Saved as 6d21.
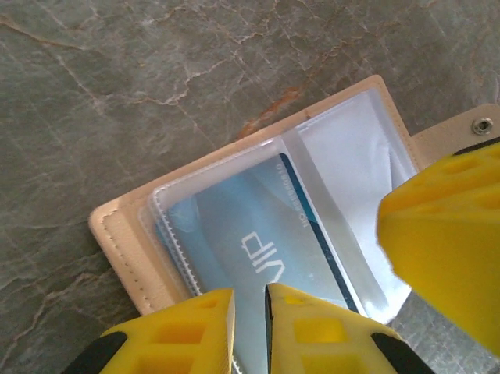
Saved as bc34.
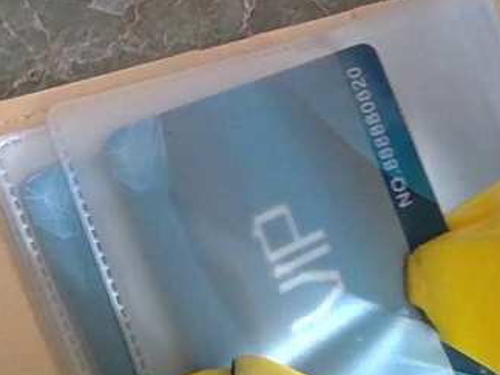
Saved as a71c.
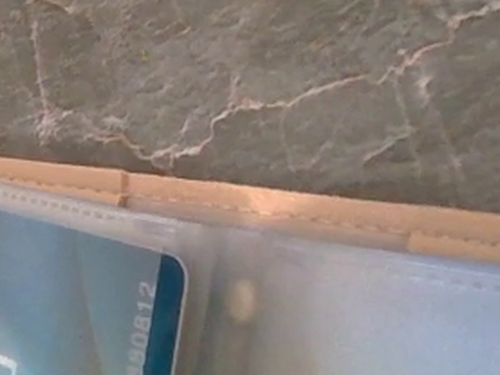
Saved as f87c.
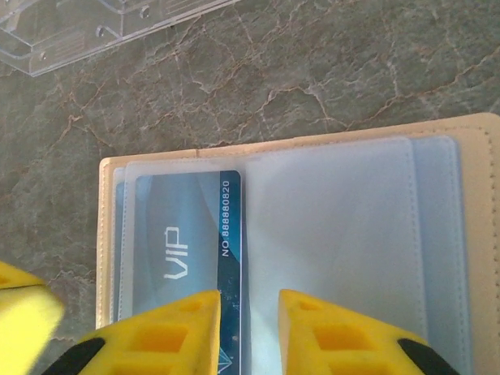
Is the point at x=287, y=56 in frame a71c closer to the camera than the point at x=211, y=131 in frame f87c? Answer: Yes.
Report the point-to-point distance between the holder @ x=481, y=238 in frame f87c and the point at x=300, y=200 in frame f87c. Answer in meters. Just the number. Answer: 0.051
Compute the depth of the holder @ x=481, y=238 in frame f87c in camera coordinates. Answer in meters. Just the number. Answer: 0.085
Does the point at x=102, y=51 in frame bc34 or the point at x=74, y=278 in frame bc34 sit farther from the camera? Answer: point at x=102, y=51 in frame bc34
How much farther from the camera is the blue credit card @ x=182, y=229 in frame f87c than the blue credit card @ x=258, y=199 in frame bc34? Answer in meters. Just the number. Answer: 0.026
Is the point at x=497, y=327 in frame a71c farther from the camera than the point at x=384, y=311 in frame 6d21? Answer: No.
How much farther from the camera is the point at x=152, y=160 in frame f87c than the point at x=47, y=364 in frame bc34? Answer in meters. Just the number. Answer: 0.054
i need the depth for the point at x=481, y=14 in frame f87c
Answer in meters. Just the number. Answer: 0.088
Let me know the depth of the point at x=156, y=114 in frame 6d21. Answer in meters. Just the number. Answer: 0.112
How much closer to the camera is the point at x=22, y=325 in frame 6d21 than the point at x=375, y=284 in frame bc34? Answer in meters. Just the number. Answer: 0.026
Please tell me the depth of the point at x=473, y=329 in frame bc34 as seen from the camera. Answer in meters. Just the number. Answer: 0.105
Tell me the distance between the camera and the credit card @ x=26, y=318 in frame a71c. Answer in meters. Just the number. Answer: 0.107
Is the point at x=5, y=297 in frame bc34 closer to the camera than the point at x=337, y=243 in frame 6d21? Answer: Yes.
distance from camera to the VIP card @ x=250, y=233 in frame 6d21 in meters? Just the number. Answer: 0.111
